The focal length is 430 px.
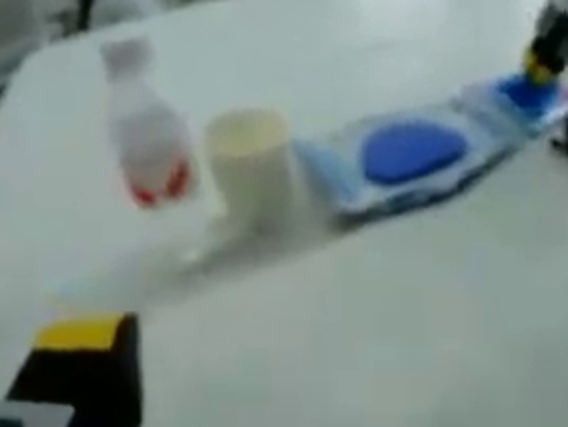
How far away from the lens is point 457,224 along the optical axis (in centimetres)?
32.6

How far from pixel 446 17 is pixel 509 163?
1.656 feet

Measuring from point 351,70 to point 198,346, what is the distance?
442 millimetres

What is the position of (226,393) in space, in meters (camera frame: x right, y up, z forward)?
(-0.039, -0.111, 0.251)

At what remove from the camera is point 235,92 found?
0.567 meters

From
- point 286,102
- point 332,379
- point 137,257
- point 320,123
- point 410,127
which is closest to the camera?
point 332,379

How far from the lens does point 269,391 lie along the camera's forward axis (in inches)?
9.77

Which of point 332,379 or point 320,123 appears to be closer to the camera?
point 332,379

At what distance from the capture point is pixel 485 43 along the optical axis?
0.609m

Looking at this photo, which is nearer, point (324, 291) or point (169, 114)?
point (169, 114)

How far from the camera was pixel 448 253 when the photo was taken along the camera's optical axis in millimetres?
306

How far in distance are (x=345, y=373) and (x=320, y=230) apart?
5.09 inches

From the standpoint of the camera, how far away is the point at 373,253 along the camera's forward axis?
320 mm

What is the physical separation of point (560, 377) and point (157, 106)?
30.5 centimetres

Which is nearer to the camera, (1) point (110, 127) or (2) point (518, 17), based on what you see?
(1) point (110, 127)

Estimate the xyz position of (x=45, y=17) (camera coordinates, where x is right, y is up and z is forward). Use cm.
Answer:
(-142.3, 99.6, 201.1)

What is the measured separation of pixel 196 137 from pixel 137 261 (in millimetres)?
191

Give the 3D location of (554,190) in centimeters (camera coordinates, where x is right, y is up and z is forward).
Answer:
(23.9, 1.4, 33.1)

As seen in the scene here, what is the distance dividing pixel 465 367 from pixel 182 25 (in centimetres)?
88.9

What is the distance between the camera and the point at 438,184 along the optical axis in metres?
0.358

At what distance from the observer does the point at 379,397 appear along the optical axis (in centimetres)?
23.3

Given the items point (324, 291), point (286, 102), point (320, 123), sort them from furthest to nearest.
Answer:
point (286, 102) > point (320, 123) > point (324, 291)

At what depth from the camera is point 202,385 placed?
0.844ft
